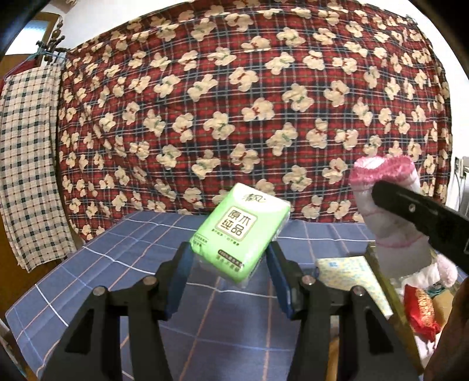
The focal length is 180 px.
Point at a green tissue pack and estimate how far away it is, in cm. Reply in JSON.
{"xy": [239, 230], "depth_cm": 11.6}
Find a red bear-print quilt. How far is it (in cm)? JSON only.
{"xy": [234, 103], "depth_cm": 38.9}
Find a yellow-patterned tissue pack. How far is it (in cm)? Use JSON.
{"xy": [346, 271], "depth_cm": 20.3}
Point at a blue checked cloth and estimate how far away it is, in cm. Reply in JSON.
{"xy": [132, 243], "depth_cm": 37.8}
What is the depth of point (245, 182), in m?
0.462
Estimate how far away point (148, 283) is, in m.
0.073
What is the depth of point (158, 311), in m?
0.062
